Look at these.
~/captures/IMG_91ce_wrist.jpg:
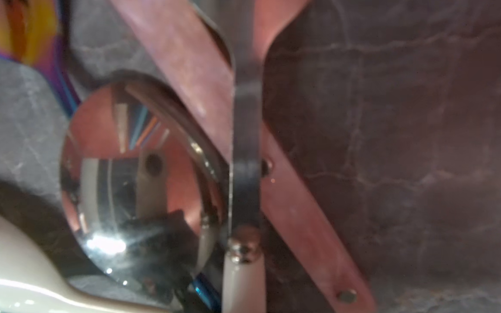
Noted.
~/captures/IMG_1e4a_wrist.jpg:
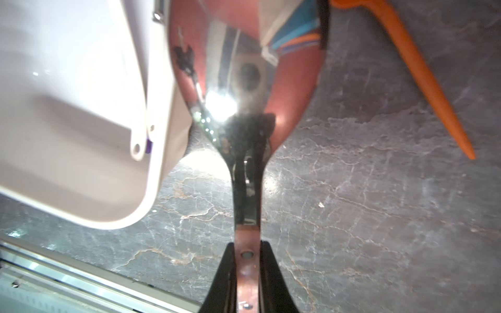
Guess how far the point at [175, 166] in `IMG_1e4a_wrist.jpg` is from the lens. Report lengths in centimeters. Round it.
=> 17 cm
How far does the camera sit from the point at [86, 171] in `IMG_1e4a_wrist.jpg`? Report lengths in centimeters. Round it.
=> 14 cm
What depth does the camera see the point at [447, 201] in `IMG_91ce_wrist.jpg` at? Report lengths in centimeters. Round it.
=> 8 cm
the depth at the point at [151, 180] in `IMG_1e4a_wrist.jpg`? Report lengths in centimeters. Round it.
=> 10 cm
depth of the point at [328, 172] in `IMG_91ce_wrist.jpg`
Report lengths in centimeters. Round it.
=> 8 cm
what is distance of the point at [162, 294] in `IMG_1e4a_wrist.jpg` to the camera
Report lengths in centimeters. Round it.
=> 24 cm
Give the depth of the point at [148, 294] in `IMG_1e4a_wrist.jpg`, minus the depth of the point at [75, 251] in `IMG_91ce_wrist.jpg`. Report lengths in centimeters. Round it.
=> 15 cm
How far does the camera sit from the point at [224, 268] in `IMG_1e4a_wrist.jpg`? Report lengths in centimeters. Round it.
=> 7 cm
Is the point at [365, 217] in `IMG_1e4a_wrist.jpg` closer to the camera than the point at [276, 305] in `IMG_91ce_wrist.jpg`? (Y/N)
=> N
